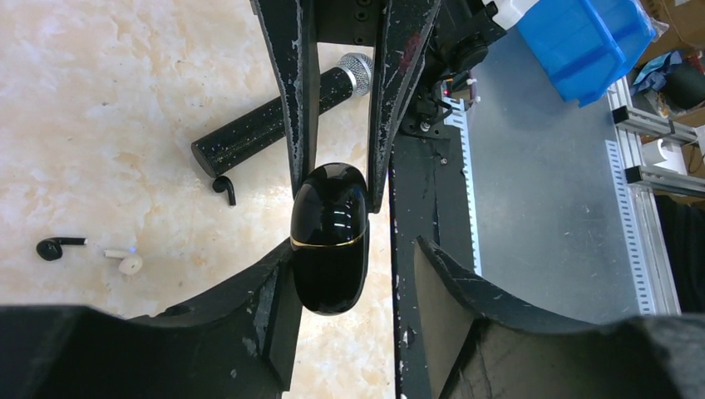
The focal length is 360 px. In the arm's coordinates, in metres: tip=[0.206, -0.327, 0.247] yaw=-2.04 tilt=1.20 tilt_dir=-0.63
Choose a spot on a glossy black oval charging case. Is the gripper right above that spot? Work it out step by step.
Glossy black oval charging case: at (329, 215)
Where the gripper would land: (267, 284)
Gap right in the image ~ -0.026 m (measured parallel to the ground, though from here the point appears right of the landing spot)
Gap up in the image ~ 0.000 m
Image right, in the arm's axes = (cos(yaw), sin(yaw)) = (cos(-2.04), sin(-2.04)) = (-0.452, -0.892)
Image up, in the arm's axes = (-sin(yaw), cos(yaw)) = (0.892, -0.452)
Move = gap right * image right + gap up * image up = -0.026 * (-0.452, -0.892) + 0.000 * (0.892, -0.452) = (0.012, 0.023) m
Target = tip + move = (0.206, -0.327) + (0.012, 0.023) = (0.218, -0.304) m
Length of the move = sqrt(0.012**2 + 0.023**2) = 0.026 m
Lined up (within 0.02 m)? 0.026 >= 0.02, so no
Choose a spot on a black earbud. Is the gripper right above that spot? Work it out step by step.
Black earbud: at (221, 183)
Where the gripper would land: (267, 284)
Gap right in the image ~ -0.054 m
Gap up in the image ~ 0.094 m
Image right, in the arm's axes = (cos(yaw), sin(yaw)) = (cos(-2.04), sin(-2.04)) = (-0.452, -0.892)
Image up, in the arm's axes = (-sin(yaw), cos(yaw)) = (0.892, -0.452)
Move = gap right * image right + gap up * image up = -0.054 * (-0.452, -0.892) + 0.094 * (0.892, -0.452) = (0.108, 0.006) m
Target = tip + move = (0.206, -0.327) + (0.108, 0.006) = (0.314, -0.321) m
Length of the move = sqrt(0.108**2 + 0.006**2) = 0.108 m
Lined up (within 0.02 m)? 0.108 >= 0.02, so no
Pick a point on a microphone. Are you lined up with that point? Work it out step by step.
Microphone: at (253, 132)
Where the gripper would land: (267, 284)
Gap right in the image ~ -0.032 m
Gap up in the image ~ 0.142 m
Image right, in the arm's axes = (cos(yaw), sin(yaw)) = (cos(-2.04), sin(-2.04)) = (-0.452, -0.892)
Image up, in the arm's axes = (-sin(yaw), cos(yaw)) = (0.892, -0.452)
Move = gap right * image right + gap up * image up = -0.032 * (-0.452, -0.892) + 0.142 * (0.892, -0.452) = (0.141, -0.036) m
Target = tip + move = (0.206, -0.327) + (0.141, -0.036) = (0.347, -0.363) m
Length of the move = sqrt(0.141**2 + (-0.036)**2) = 0.146 m
Lined up (within 0.02 m)? 0.146 >= 0.02, so no
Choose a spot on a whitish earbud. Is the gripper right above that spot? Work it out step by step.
Whitish earbud: at (130, 265)
Where the gripper would land: (267, 284)
Gap right in the image ~ -0.119 m
Gap up in the image ~ 0.011 m
Image right, in the arm's axes = (cos(yaw), sin(yaw)) = (cos(-2.04), sin(-2.04)) = (-0.452, -0.892)
Image up, in the arm's axes = (-sin(yaw), cos(yaw)) = (0.892, -0.452)
Move = gap right * image right + gap up * image up = -0.119 * (-0.452, -0.892) + 0.011 * (0.892, -0.452) = (0.064, 0.101) m
Target = tip + move = (0.206, -0.327) + (0.064, 0.101) = (0.270, -0.226) m
Length of the move = sqrt(0.064**2 + 0.101**2) = 0.120 m
Lined up (within 0.02 m)? 0.120 >= 0.02, so no
